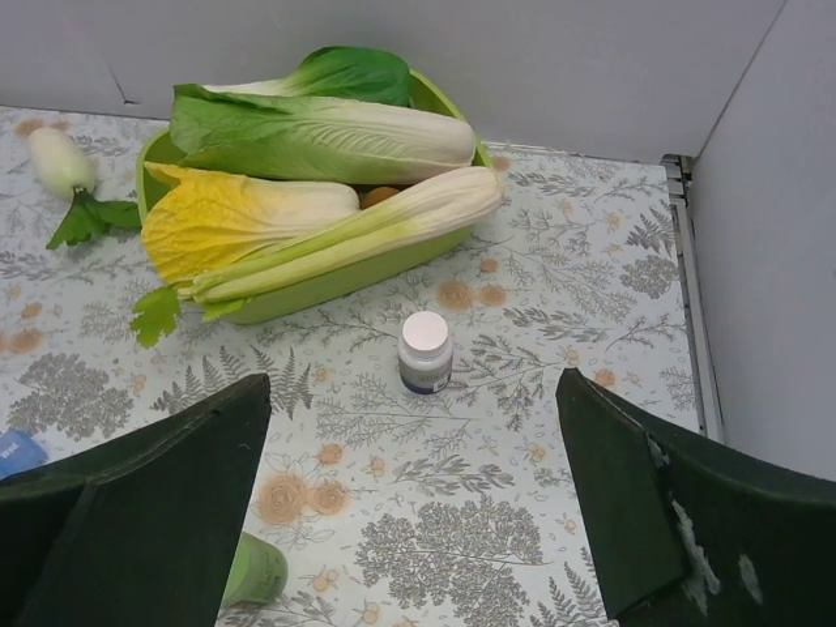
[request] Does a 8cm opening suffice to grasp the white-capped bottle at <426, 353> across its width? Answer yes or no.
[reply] yes
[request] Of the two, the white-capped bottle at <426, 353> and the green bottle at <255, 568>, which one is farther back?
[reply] the white-capped bottle
